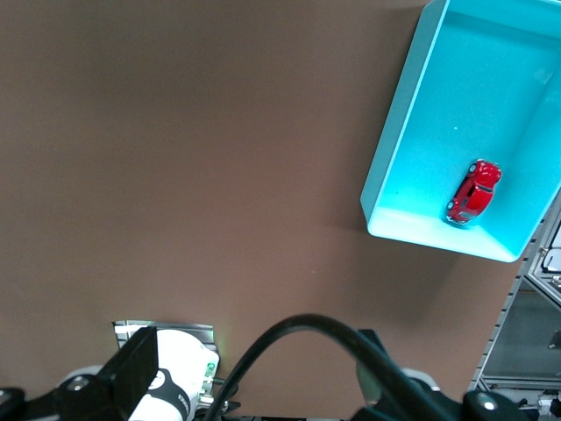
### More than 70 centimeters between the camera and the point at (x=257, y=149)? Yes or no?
no

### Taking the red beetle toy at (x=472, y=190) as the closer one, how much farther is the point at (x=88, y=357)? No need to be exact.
17 centimeters

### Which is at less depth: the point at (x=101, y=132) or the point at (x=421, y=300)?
the point at (x=101, y=132)

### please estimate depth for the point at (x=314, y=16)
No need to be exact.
43 centimeters

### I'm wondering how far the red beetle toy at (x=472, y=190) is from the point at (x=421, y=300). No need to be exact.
23 centimeters

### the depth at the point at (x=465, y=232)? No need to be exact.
51 centimeters

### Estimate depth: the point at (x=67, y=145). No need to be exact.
49 centimeters

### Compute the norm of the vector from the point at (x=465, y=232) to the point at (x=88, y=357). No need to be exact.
72 centimeters

